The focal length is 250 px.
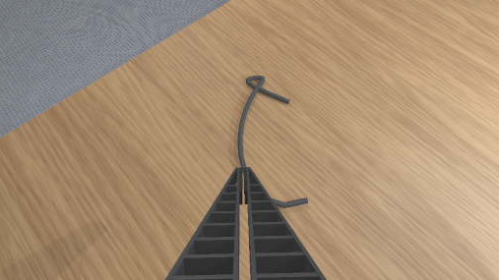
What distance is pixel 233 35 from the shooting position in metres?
0.35

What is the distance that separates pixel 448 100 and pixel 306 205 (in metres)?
0.24

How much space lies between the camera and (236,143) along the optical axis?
0.29 meters

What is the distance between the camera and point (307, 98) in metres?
0.32

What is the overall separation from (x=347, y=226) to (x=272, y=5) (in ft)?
1.09

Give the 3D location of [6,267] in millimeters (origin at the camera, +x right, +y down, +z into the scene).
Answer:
(-226, 119, 231)

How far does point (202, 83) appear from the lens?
1.045 feet

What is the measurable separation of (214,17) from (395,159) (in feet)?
1.04

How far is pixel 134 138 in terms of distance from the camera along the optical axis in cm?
28.6

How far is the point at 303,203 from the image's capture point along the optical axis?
26.3cm

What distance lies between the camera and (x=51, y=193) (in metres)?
0.26

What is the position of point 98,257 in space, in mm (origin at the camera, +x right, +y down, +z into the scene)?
(-145, 112, 238)

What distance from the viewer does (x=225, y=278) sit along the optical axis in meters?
0.08

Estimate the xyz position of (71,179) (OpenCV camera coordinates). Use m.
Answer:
(-0.191, 0.042, 0.264)

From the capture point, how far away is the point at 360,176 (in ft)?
0.93

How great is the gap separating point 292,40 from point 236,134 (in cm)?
17.0

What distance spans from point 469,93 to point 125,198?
451 mm
